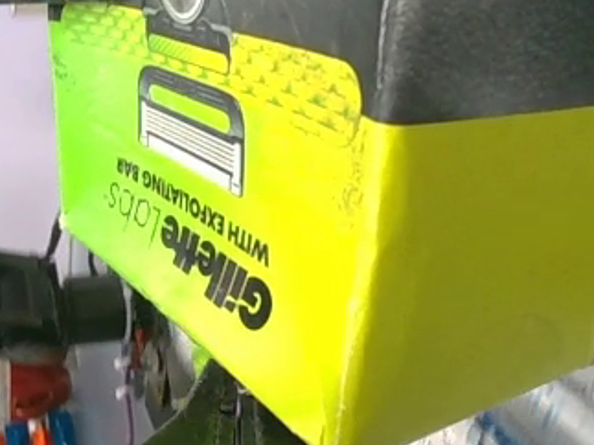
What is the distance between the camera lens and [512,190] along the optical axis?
0.094 metres

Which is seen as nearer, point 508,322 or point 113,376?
point 508,322

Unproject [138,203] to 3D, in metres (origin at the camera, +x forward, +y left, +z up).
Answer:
(0.128, 0.028, 0.003)

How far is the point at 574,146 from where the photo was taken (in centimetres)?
9.6

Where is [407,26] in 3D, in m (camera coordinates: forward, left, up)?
(0.079, -0.012, 0.021)

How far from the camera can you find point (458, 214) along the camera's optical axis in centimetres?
9.1

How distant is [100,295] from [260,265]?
20.94 inches

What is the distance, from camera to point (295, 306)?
0.095m

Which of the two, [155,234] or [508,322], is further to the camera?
[155,234]

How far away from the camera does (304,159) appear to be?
0.302 ft

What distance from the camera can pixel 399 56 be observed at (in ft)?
0.261

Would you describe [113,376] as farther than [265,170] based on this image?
Yes

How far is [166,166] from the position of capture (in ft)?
0.389

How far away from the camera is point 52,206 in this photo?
88.6 cm

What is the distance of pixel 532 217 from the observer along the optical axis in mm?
97

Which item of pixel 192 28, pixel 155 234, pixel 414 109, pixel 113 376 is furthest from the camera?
pixel 113 376

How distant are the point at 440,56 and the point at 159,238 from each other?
62 mm

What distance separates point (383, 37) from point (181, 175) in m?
0.047

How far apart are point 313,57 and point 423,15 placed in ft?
0.047

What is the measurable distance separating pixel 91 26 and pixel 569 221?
0.284 ft

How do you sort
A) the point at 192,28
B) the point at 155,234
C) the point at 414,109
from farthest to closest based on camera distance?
the point at 155,234
the point at 192,28
the point at 414,109

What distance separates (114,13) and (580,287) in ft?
0.278

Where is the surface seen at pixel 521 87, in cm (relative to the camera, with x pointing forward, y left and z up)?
(8.9, -2.7, 1.6)
